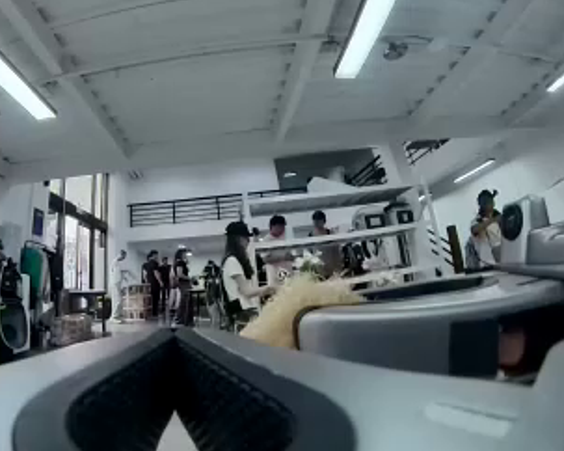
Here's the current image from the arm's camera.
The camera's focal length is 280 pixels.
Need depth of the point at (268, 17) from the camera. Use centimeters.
About 182 centimetres.

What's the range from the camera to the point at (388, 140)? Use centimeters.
389 centimetres.

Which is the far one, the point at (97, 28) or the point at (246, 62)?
The point at (246, 62).

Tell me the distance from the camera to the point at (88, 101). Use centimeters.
I'd estimate 192 centimetres.

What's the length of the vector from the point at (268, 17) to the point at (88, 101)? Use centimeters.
The distance is about 172 centimetres.

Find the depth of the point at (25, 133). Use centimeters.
219 centimetres.

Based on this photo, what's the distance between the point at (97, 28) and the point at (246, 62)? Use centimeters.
They're about 130 centimetres apart.

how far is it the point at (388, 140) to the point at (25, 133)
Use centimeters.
Roughly 470 centimetres in a straight line.

